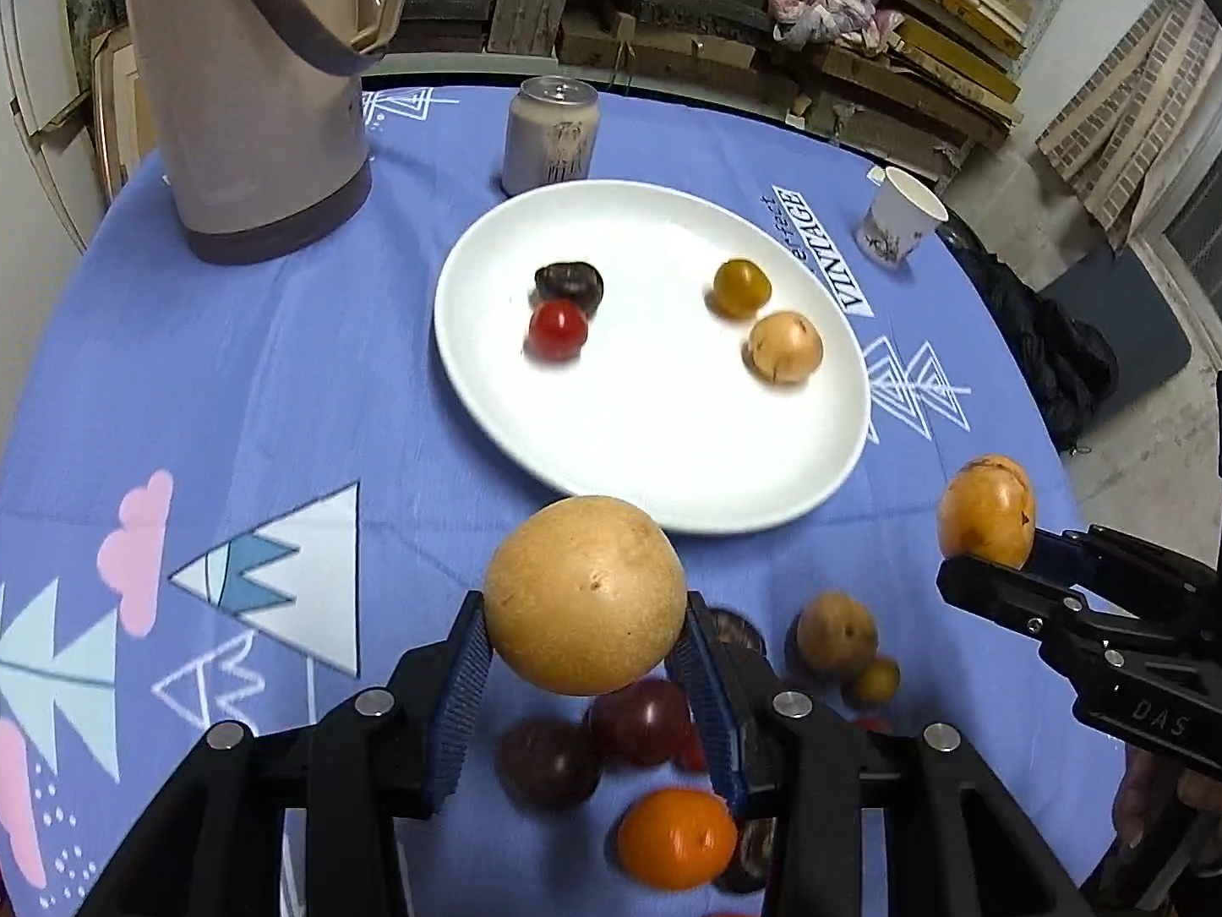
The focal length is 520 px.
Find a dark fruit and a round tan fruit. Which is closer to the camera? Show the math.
Dark fruit: at (569, 285), depth ≈ 27.3 cm
Round tan fruit: at (584, 596), depth ≈ 9.8 cm
Depths: 9.8 < 27.3
Closer: round tan fruit
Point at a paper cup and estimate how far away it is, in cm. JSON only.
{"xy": [901, 215], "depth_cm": 36.2}
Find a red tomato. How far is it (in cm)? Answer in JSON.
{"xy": [559, 330], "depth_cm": 25.7}
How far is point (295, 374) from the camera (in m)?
0.251
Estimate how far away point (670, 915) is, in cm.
16.8
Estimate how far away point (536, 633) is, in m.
0.099
